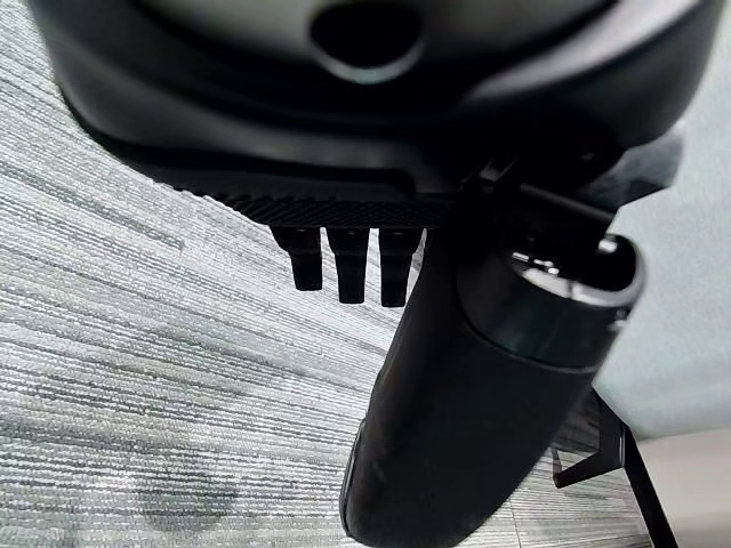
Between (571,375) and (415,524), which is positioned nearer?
(571,375)

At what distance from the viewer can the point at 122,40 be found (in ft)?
0.133

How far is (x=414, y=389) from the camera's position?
0.212ft

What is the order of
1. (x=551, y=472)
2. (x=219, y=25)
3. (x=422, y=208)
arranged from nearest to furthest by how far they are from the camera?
(x=219, y=25)
(x=422, y=208)
(x=551, y=472)

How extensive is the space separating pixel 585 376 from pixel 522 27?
50mm

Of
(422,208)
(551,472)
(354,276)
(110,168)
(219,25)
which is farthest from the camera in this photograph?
(551,472)

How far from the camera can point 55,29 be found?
0.040 metres

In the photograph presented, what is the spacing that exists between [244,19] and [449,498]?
0.284ft

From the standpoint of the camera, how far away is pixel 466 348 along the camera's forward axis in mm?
56

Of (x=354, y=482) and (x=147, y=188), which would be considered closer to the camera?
(x=354, y=482)

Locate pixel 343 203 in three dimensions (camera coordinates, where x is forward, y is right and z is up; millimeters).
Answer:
(66, -7, 16)

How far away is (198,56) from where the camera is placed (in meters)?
0.042

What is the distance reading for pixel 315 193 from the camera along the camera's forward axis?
0.201ft

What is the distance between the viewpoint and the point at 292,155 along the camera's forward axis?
0.172 feet

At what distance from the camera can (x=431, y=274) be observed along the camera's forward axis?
6.2cm

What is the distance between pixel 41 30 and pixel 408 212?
5.6cm

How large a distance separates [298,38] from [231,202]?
3.9 cm

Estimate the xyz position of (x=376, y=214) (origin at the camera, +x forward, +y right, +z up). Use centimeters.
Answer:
(6.8, -0.1, 1.4)

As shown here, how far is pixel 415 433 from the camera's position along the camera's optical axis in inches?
2.62

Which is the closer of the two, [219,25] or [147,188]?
[219,25]

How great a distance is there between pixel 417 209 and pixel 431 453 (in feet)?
0.154

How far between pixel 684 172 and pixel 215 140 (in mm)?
445

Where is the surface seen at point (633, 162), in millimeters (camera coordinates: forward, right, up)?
(53, 39, 19)
